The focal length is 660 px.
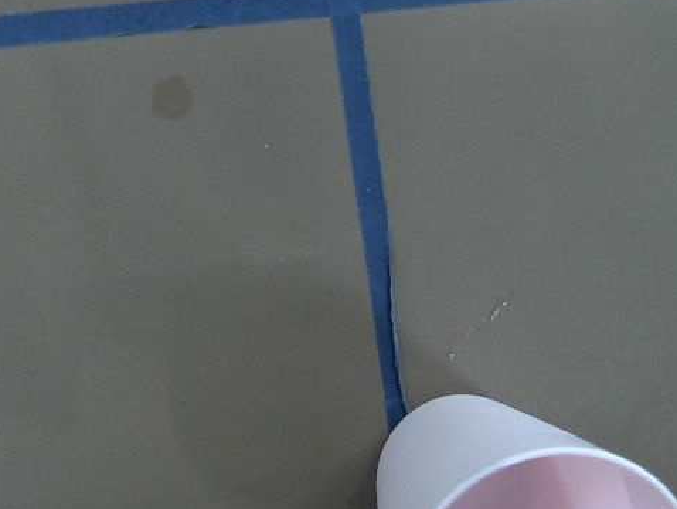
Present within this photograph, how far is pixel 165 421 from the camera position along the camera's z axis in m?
0.220

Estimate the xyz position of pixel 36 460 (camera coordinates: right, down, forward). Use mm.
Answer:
(-97, 66, 217)

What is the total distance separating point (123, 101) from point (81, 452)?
11.4 cm

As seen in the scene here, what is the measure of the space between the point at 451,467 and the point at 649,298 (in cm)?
11.4

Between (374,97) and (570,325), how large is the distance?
0.347ft

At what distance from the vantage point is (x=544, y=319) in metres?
0.230

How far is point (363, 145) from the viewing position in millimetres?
221

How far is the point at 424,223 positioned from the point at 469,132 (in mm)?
35

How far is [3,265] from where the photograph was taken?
0.699 feet

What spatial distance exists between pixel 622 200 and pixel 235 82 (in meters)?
0.140

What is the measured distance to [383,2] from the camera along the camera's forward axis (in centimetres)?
21.9

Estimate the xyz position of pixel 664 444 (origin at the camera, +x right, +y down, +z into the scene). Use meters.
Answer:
(0.121, 0.071, 0.237)

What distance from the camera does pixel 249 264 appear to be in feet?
0.722

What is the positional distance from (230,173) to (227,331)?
5.2 centimetres

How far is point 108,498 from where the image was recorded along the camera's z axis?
0.722 feet

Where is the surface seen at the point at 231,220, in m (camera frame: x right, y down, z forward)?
(-0.035, -0.011, 0.219)

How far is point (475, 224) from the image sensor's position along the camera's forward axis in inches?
8.90

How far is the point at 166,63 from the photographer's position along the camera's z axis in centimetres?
21.4
